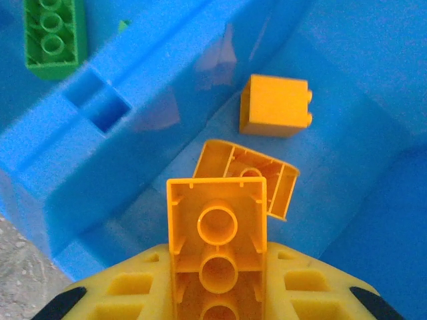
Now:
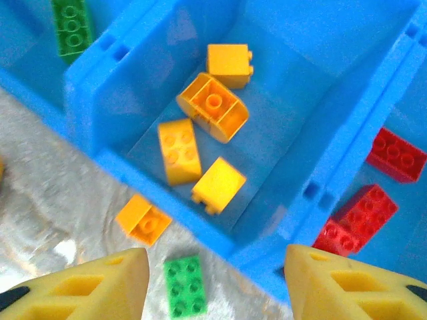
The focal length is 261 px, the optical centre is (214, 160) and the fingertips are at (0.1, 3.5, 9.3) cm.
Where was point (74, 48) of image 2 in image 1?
[52, 57]
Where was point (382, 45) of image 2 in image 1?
out of view
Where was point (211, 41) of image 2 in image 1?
[253, 70]
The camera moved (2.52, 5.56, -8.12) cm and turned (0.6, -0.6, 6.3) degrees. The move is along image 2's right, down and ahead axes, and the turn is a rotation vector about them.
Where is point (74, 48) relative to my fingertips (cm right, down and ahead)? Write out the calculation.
In image 1: (52, 57)
Lens distortion: small
With the camera's turn undone = (52, 57) rotated by (-0.6, 0.6, -6.3) degrees = (46, 79)
Disparity in y = 79 − 48 = 31 px
Pixels from centre = 79 − 160 = -81 px
Depth = (focal length × move down − pixels from centre × move ahead) / disparity = (261 × 5.56 − (-81) × (-8.12)) / 31 = (1451.16 − 657.72) / 31 = 793.44 / 31 = 25.6 cm
Right of the camera ≈ -13.9 cm
Down from the camera ≈ -11.1 cm
Offset = (right, down, depth) − fingertips = (-13.9, -11.1, 25.6) − (0.1, 3.5, 9.3) = (-14.0, -14.6, 16.3) cm
Is that point where the fingertips would close? no
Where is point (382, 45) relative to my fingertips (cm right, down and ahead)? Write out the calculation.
In image 1: out of view, so can't triangulate
Estimated depth ≈ 20.2 cm
Right of the camera ≈ 13.2 cm
Down from the camera ≈ -9.0 cm
Offset = (right, down, depth) − fingertips = (13.2, -9.0, 20.2) − (0.1, 3.5, 9.3) = (13.1, -12.5, 10.9) cm
Is that point where the fingertips would close? no
